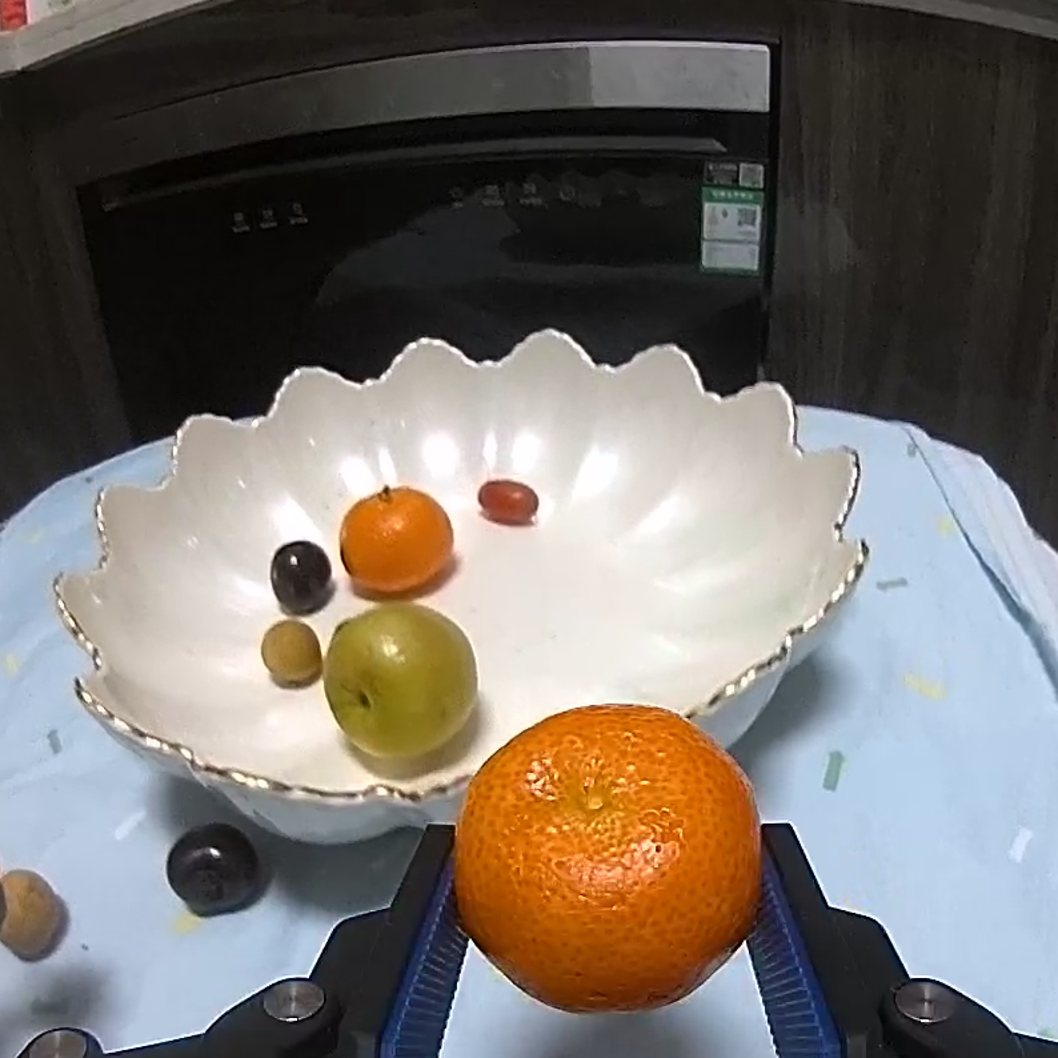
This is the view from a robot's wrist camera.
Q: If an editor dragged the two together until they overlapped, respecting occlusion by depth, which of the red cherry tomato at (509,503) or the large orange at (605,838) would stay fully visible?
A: The large orange.
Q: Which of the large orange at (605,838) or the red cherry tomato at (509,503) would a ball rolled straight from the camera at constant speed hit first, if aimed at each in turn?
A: The large orange.
